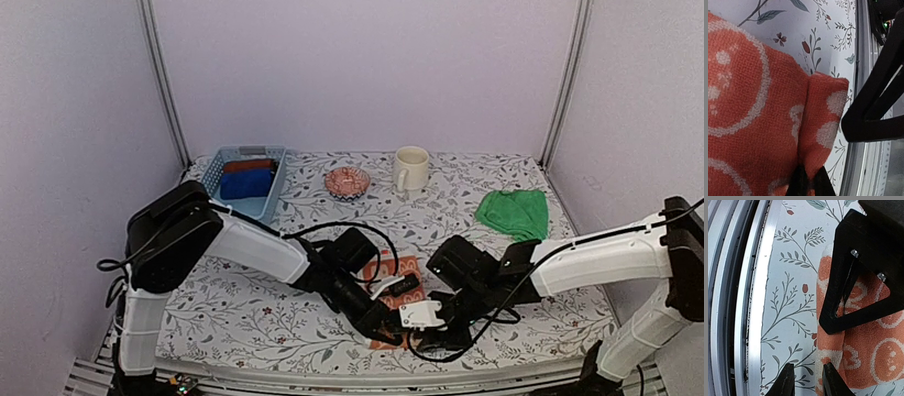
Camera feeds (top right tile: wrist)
The 3D distance between the towel near column 734, row 123 and the point at column 769, row 44 comes to 2.3 inches.
Of the two, the point at column 769, row 44 and the towel near column 734, row 123, the farther is the point at column 769, row 44.
The point at column 861, row 8 sits deeper in the scene than the point at column 736, row 47, by 7.3 inches.
The point at column 776, row 184 is at a depth of 2.9 inches.
Going straight from the point at column 836, row 74 to the point at column 776, row 184 covers 4.4 inches.
A string stretched from the point at column 796, row 9 to the point at column 803, row 78 would measure 2.8 inches.
